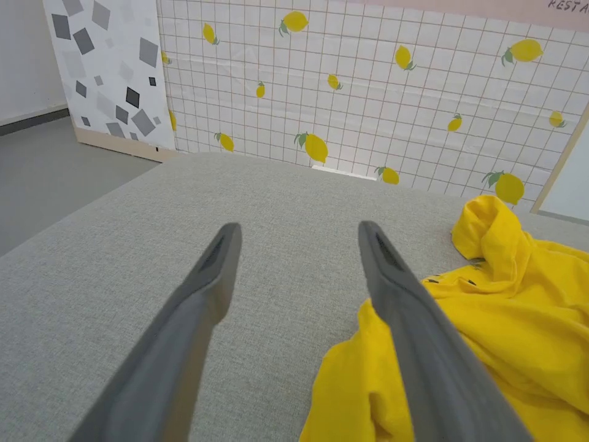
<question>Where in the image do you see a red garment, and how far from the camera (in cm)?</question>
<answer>I don't see any red garment in this image.</answer>
<question>Give a pixel on the table, and its distance along the optical axis in cm.</question>
<answer>(x=113, y=276), 26.7 cm</answer>
<question>Tell me the distance from the viewpoint to the surface at (x=488, y=69). Reply in plain English.</question>
<answer>It's 73.4 cm away.</answer>
<question>how far away is the surface at (x=197, y=334) from the camera in this shot
Reply in plain English.</question>
<answer>That's 7.0 cm.</answer>
<question>At which pixel can you see the shirt, and how far away, in cm?</question>
<answer>(x=541, y=332), 18.5 cm</answer>
